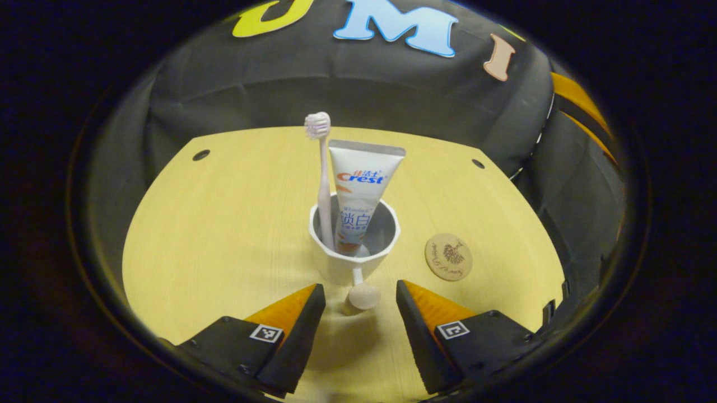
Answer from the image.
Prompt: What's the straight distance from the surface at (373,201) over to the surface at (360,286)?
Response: About 83mm.

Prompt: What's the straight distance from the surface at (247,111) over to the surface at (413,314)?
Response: About 718mm.

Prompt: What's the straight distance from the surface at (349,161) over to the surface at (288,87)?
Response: About 526mm.

